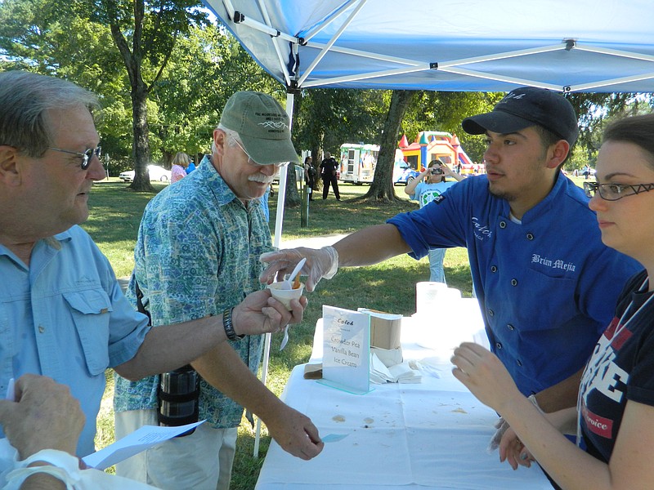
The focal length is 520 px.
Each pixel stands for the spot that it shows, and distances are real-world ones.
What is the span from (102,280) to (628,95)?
13.1m

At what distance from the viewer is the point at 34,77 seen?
1401mm

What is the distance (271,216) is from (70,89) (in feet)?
46.3

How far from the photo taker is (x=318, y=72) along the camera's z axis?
3980mm

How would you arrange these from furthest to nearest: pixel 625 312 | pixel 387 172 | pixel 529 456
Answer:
pixel 387 172, pixel 529 456, pixel 625 312

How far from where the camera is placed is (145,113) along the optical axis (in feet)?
71.4

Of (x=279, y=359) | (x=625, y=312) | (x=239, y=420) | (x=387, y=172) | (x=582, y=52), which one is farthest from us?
(x=387, y=172)

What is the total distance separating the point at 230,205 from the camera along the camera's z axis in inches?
81.4

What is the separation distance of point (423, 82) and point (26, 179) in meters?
3.60

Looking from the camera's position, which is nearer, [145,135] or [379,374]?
[379,374]

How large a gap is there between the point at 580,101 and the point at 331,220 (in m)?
7.30

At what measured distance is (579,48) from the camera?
3543 mm

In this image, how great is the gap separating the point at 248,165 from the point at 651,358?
149cm

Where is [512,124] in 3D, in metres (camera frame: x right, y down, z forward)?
(0.73, -0.47, 2.04)

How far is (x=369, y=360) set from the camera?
2258mm

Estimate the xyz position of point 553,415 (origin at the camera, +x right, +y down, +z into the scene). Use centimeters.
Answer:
(74, 55, 169)

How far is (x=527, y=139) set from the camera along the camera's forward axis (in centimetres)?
207

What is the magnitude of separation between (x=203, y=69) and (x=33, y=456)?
19612 millimetres

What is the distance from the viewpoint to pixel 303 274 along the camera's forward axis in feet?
7.61

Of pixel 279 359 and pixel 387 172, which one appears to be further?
pixel 387 172

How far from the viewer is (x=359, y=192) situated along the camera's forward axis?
2766 centimetres

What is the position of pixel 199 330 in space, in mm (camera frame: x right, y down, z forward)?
(-436, 291, 1766)
